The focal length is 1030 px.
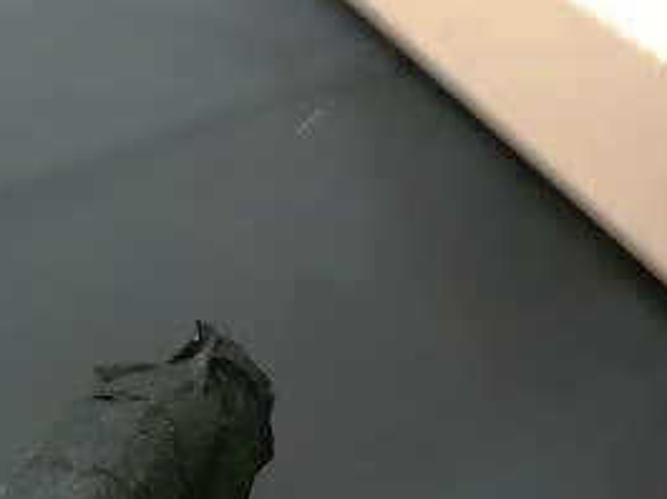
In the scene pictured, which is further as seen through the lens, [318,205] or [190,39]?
[190,39]

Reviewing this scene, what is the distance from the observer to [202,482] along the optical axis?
84mm

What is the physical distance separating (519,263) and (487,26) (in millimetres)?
41

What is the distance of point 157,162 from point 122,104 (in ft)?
0.075

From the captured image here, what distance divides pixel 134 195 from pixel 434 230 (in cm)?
5.7

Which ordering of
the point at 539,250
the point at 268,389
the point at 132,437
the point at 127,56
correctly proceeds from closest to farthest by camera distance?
the point at 132,437
the point at 268,389
the point at 539,250
the point at 127,56

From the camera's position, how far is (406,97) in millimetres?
214

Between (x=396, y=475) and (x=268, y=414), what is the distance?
45mm

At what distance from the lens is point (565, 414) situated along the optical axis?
149 mm

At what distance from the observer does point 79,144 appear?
0.215 m

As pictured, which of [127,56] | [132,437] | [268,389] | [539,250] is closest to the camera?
[132,437]

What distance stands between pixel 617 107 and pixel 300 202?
0.077 meters

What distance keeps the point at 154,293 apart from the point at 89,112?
5.9 cm

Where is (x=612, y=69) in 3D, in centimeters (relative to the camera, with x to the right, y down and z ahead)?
(3.6, -2.3, 13.0)

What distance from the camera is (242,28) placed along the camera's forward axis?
0.242 metres

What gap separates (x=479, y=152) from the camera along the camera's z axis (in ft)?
0.648

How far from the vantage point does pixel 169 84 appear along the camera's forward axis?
228mm

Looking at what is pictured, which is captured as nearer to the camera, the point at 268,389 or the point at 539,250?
the point at 268,389

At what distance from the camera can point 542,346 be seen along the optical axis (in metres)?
0.160

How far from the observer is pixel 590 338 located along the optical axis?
6.27 inches

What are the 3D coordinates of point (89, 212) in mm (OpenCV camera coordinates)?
(-44, -7, 199)

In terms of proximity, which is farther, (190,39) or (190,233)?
(190,39)

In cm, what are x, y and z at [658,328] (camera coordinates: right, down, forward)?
(5.1, 1.3, 15.8)
